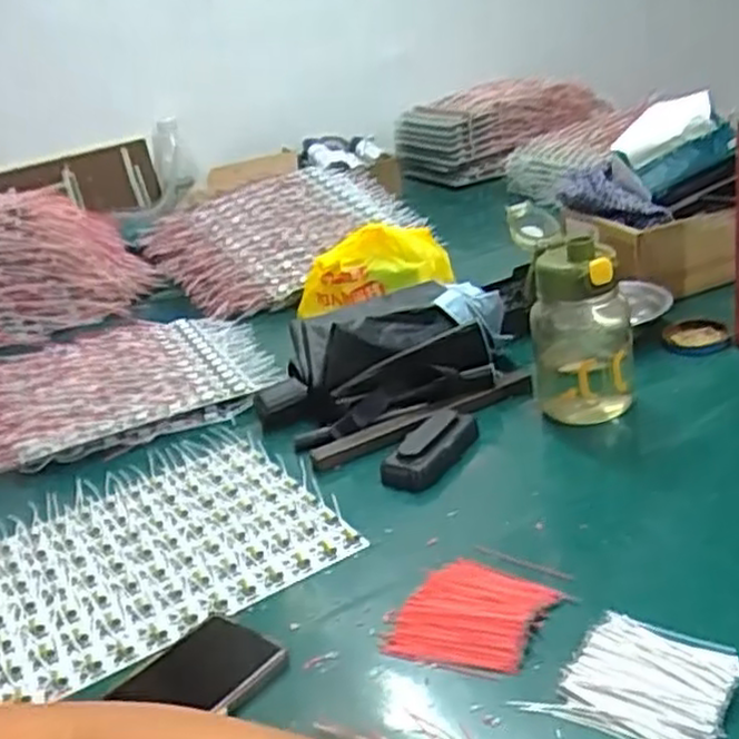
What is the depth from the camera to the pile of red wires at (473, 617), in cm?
53.7
